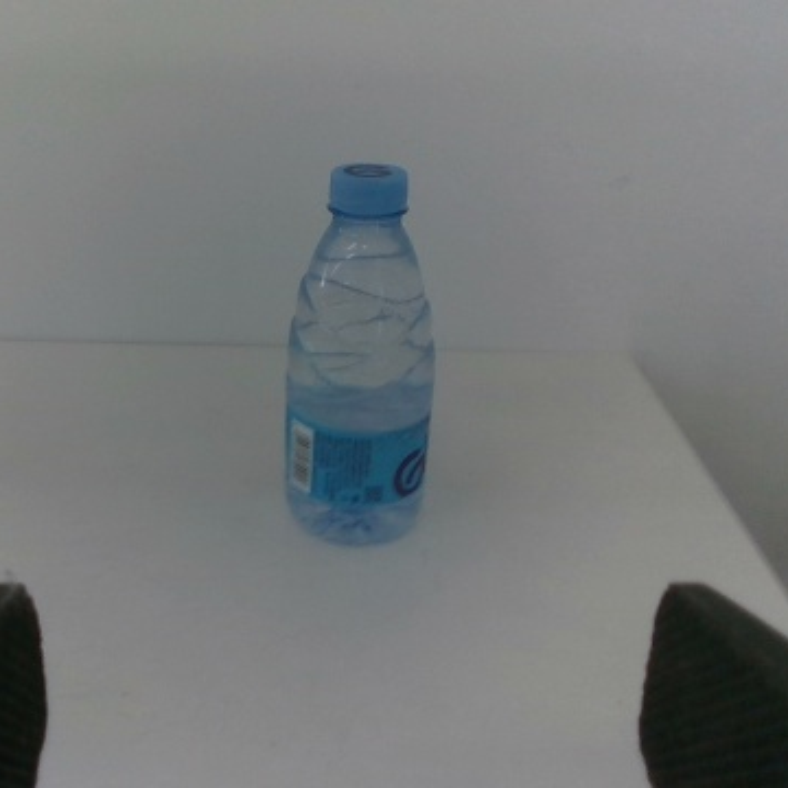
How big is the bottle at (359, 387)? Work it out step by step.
Actual size ≈ 16.6 cm
Edge pixels: (355, 544), (366, 165)
Size in pixels = √((366 − 355)² + (544 − 165)²) = 379 px
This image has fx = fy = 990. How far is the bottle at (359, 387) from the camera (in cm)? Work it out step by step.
Depth = focal length × actual size ÷ size in pixels = 990 × 16.6 ÷ 379 = 43.4 cm
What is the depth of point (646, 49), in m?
0.565
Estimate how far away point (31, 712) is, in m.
0.113
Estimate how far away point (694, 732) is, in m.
0.105
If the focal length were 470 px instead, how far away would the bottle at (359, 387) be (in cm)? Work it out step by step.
Depth = focal length × actual size ÷ size in pixels = 470 × 16.6 ÷ 379 = 20.6 cm
